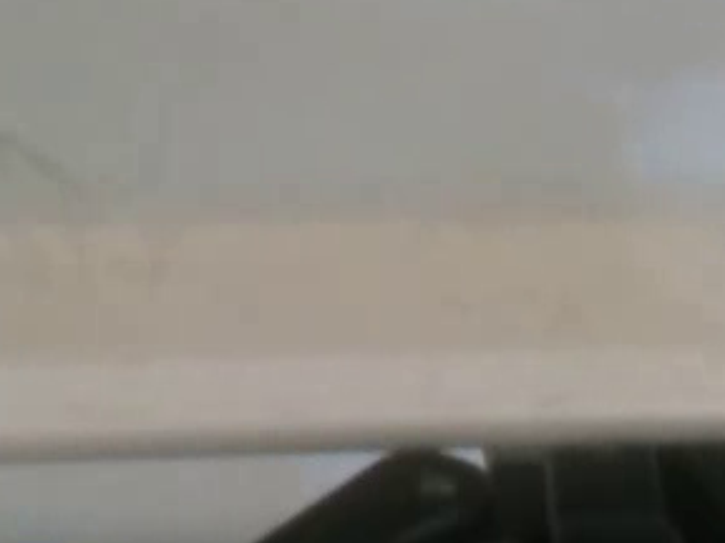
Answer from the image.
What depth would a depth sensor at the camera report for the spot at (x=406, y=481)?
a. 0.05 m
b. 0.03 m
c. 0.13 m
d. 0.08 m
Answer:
c.
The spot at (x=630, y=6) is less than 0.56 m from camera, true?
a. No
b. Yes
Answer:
b.
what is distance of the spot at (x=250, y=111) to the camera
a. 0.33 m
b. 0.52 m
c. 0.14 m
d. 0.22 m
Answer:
a.
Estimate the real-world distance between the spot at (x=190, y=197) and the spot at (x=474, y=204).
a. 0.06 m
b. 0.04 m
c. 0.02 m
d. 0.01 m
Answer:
a.
